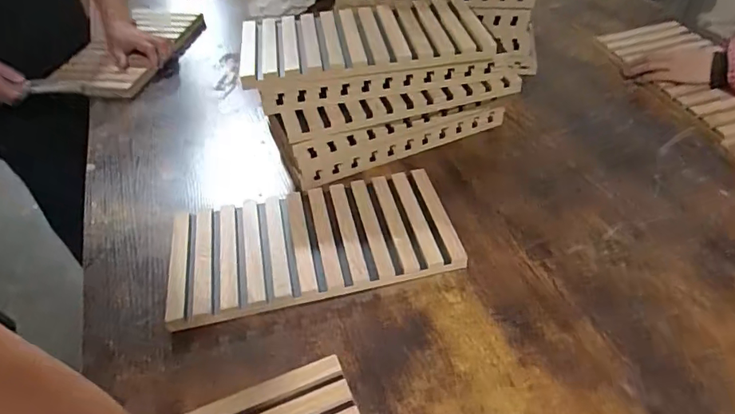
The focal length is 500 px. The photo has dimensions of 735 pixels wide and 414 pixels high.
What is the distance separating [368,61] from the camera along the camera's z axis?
73.0 cm

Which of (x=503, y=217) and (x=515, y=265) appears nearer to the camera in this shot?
(x=515, y=265)

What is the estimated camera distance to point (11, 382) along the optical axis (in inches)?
10.59

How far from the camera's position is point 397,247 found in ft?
2.13

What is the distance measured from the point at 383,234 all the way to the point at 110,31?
82.4cm

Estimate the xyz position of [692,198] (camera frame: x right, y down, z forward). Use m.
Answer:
(0.471, -0.012, 0.705)

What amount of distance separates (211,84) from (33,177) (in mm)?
485

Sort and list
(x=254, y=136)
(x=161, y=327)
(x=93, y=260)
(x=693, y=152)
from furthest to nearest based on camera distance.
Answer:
1. (x=254, y=136)
2. (x=693, y=152)
3. (x=93, y=260)
4. (x=161, y=327)

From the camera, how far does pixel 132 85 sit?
1009 millimetres

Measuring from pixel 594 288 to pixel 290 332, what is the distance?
1.217ft

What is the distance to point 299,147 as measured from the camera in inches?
28.51

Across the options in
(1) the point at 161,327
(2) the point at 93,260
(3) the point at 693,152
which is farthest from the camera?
(3) the point at 693,152

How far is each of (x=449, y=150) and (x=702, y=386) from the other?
49.1 cm

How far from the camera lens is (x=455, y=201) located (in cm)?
74.3

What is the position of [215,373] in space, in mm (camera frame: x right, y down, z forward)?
(-168, 185, 563)

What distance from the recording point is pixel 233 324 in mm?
599

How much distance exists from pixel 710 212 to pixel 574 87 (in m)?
0.38

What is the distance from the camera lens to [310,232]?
2.280 ft

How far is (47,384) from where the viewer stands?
0.28 meters

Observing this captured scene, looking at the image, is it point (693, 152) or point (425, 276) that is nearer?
point (425, 276)

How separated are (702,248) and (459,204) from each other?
322mm

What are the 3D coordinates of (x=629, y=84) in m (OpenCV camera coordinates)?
(0.498, -0.233, 0.929)

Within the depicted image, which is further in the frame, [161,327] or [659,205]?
[659,205]
